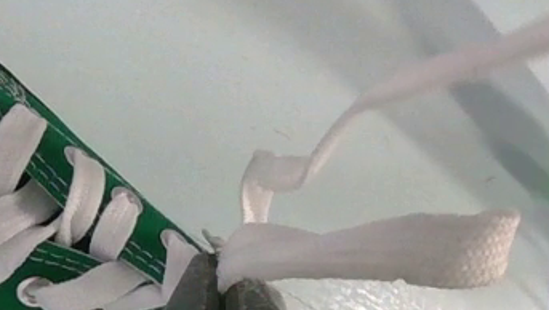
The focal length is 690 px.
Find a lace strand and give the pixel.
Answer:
(498, 45)

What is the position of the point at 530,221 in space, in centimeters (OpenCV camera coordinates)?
(16.4, 4.3, 45.0)

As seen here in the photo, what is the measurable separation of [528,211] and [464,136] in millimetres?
74

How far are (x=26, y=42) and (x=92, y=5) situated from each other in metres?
0.034

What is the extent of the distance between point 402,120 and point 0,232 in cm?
26.3

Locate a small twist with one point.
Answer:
[264, 181]

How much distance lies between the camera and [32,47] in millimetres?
242

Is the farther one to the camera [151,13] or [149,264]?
[151,13]

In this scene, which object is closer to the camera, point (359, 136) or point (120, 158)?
point (120, 158)

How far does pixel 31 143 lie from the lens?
0.172 m

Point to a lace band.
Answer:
(368, 251)

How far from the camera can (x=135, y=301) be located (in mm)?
173

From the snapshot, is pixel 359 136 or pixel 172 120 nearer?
pixel 172 120

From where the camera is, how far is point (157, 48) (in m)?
0.280

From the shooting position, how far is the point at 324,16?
36.1 cm

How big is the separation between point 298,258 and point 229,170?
17.5 cm

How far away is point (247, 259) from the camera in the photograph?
122 mm

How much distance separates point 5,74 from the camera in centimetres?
19.4

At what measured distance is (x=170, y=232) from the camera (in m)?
0.184

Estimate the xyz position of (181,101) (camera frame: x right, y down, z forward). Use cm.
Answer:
(-3.9, -2.2, 28.2)
